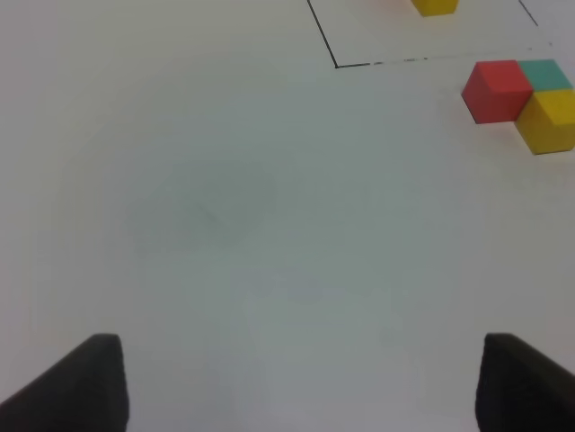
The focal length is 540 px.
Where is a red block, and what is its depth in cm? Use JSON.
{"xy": [498, 92], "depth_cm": 45.4}
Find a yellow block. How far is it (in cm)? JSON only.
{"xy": [545, 121], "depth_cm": 44.5}
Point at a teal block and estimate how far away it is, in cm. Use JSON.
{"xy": [544, 74], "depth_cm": 46.8}
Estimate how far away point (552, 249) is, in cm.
40.8
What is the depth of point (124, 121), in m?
0.452
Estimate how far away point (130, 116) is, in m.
0.456
